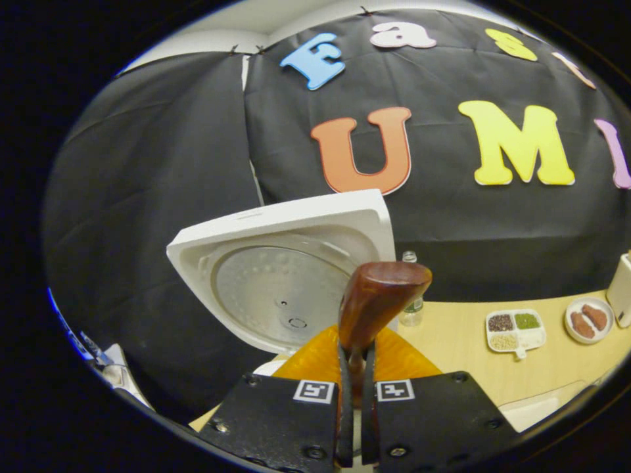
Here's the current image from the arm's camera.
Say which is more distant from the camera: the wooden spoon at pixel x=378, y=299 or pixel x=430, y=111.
pixel x=430, y=111
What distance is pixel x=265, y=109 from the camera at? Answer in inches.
25.3 in
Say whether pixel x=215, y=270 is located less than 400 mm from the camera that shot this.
yes
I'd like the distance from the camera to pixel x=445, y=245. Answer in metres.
0.526 m
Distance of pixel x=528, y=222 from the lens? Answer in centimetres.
36.5 cm
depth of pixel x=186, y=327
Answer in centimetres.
77.4 cm
